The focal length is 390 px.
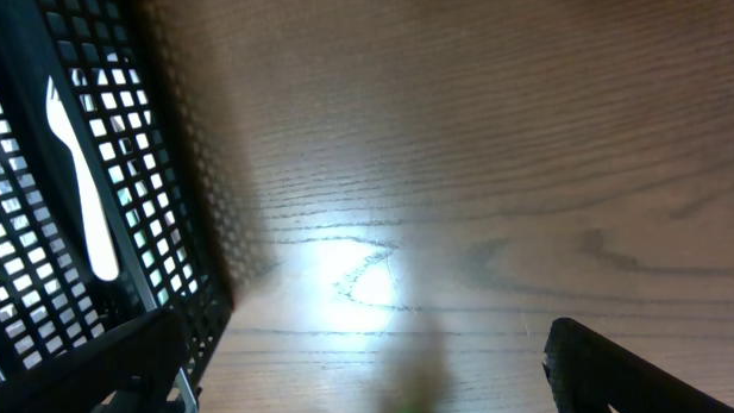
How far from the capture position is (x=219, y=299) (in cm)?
28.6

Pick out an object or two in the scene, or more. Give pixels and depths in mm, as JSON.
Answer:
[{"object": "black basket", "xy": [117, 168], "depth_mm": 196}, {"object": "white fork", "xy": [81, 181], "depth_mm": 271}]

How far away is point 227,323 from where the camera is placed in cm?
29.5

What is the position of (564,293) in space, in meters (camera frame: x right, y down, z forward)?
(0.135, 0.060, 0.266)

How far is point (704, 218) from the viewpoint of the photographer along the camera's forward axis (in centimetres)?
23.8

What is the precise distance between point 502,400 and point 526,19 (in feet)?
0.891

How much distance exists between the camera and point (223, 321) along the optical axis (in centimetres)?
28.9

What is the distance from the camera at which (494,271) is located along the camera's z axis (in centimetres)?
26.7

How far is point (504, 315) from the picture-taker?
0.277 metres

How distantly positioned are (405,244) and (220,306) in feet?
0.476

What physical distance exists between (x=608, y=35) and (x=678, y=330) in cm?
20.4

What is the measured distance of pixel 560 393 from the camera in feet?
0.295

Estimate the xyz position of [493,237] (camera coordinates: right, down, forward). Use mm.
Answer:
(84, 20, 258)

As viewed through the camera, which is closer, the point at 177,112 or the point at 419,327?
the point at 177,112

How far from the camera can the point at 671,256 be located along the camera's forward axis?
0.249 m

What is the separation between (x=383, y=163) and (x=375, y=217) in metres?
0.038

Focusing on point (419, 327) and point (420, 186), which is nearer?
point (420, 186)

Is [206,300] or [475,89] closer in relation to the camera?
[475,89]
